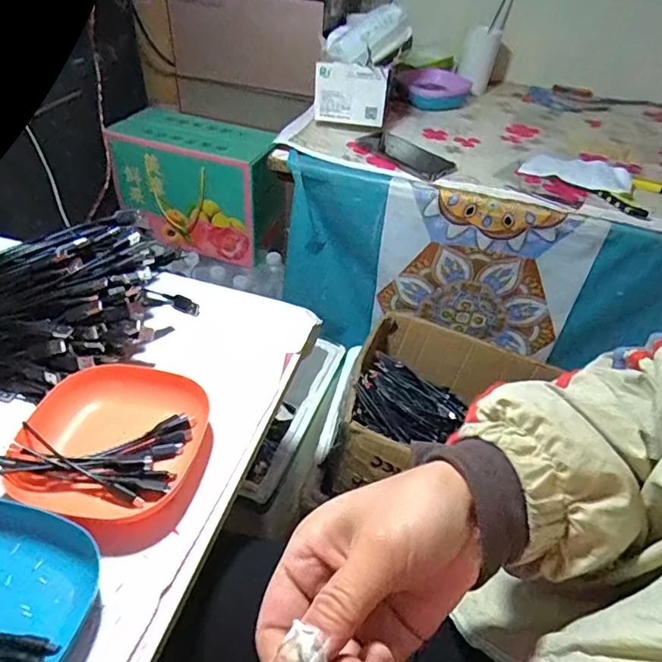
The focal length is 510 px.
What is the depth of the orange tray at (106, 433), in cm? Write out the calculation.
Opposite edges: (0, 456), (197, 455)
Real size ≈ 16.0 cm
Apparent size = √((197 − 0)² + (456 − 455)²) = 197 px
Distance from the camera = focal length × real size / apparent size = 510 × 16.0 / 197 = 41.4 cm
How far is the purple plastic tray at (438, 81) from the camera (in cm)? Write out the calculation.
Opposite edges: (400, 82), (470, 82)
Real size ≈ 14.2 cm
Apparent size = 470 − 400 = 70 px
Distance from the camera = focal length × real size / apparent size = 510 × 14.2 / 70 = 103.5 cm
